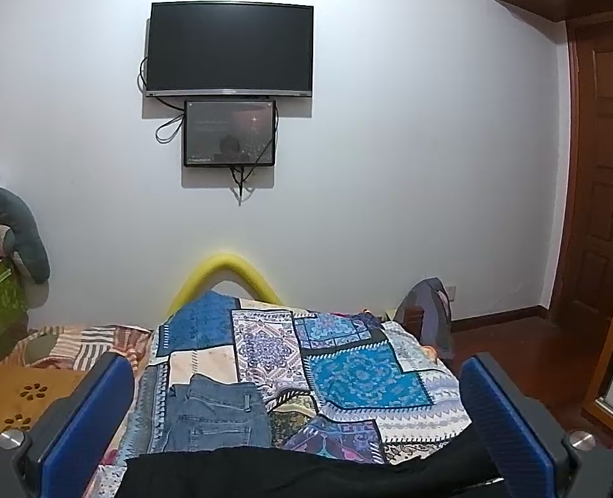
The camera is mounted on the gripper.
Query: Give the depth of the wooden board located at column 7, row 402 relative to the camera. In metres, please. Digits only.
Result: 0.675
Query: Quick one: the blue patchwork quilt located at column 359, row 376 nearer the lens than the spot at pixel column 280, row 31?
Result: Yes
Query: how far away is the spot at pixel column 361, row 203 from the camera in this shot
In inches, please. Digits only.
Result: 73.9
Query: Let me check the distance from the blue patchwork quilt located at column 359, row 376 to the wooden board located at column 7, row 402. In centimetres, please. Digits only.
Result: 84.1
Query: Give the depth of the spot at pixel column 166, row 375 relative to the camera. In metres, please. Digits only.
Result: 0.846
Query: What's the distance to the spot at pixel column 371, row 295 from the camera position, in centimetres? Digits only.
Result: 202.1
